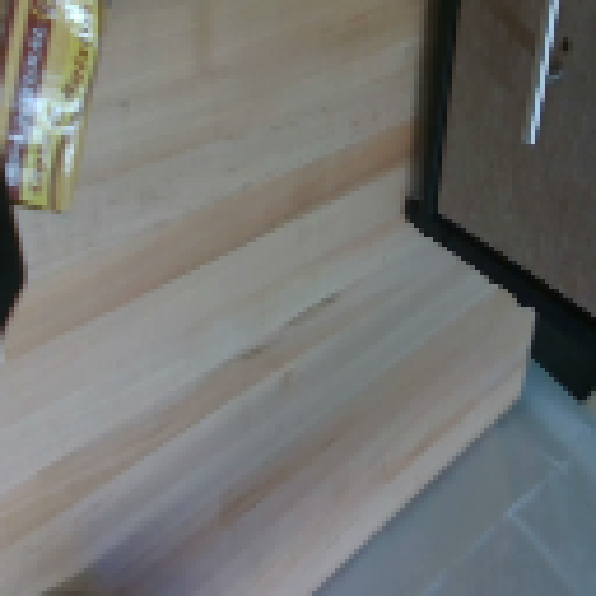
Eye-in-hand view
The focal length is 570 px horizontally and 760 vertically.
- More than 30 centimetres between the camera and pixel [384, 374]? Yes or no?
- yes
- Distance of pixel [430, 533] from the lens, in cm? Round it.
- about 77 centimetres
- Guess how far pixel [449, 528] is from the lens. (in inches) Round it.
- about 31 inches
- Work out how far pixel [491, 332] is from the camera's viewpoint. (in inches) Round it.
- about 30 inches
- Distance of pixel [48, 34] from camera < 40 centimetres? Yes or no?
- yes
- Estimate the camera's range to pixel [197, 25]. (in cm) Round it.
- about 39 centimetres
